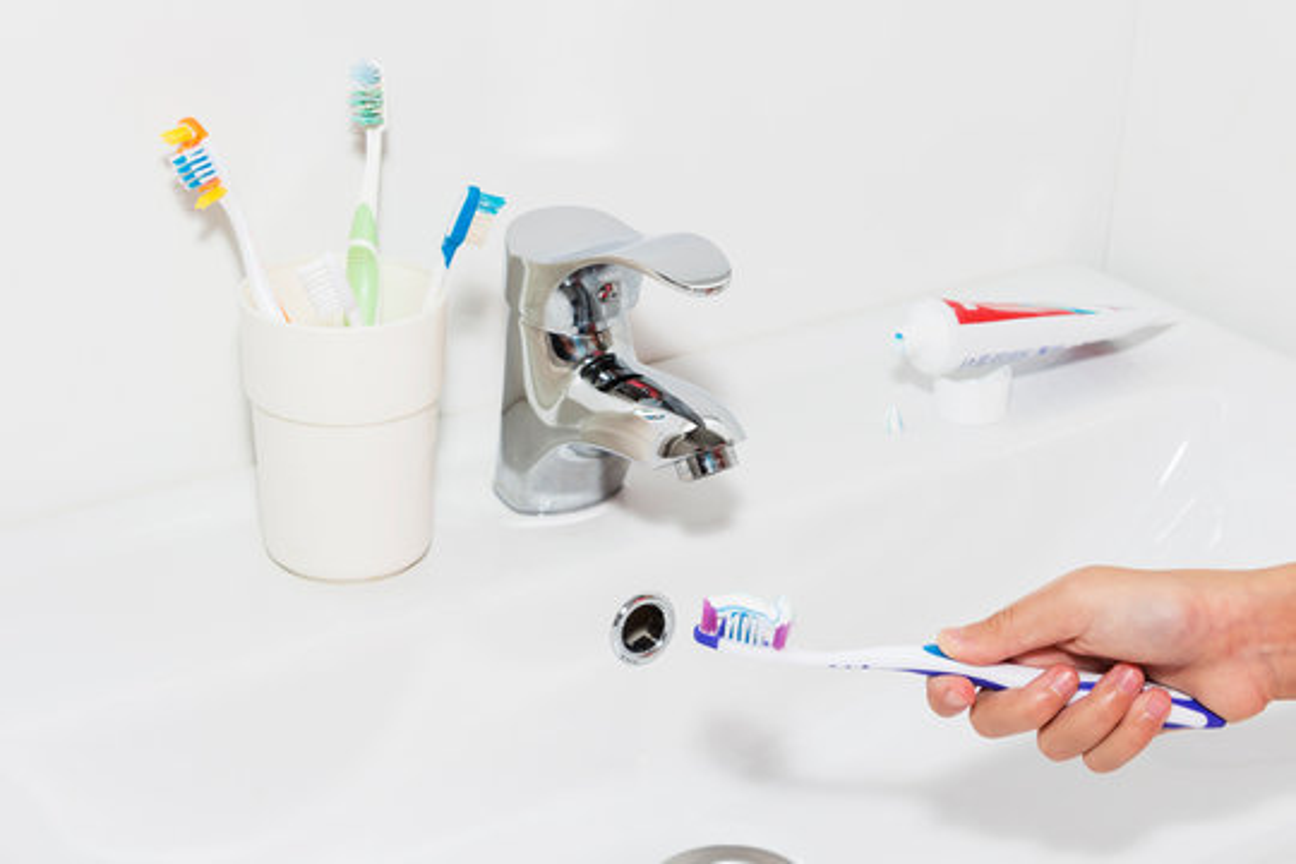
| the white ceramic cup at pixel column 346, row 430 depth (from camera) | 87.1 centimetres. |
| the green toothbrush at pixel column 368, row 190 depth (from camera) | 91.3 centimetres. |
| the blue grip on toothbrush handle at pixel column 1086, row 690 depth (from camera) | 86.8 centimetres. |
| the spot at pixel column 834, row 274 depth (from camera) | 109.3 centimetres. |
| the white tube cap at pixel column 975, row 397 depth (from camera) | 103.2 centimetres. |
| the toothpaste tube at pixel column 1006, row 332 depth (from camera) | 101.7 centimetres. |
